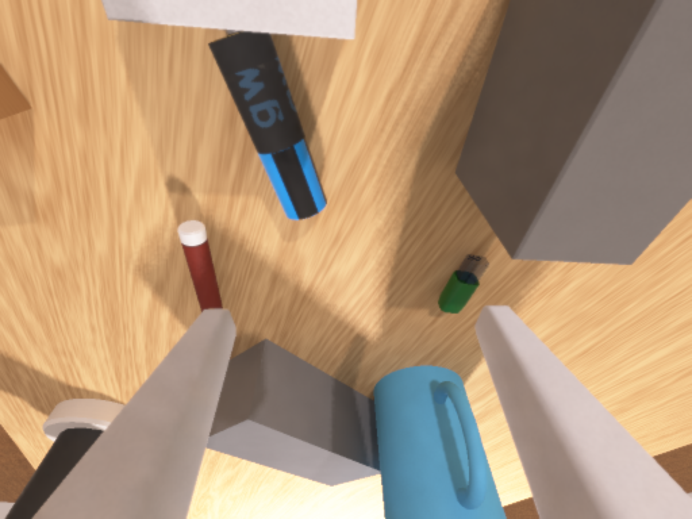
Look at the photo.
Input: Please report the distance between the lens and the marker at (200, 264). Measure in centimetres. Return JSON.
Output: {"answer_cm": 16.7}
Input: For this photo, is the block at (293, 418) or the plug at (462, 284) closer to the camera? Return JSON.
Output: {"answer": "plug"}
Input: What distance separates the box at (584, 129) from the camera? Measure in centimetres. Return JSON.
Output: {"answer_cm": 7.2}
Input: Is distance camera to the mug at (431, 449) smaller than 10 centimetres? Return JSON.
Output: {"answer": false}
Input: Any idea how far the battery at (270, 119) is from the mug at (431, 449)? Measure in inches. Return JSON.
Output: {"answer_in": 8.9}
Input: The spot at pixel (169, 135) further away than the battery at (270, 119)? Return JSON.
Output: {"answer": true}
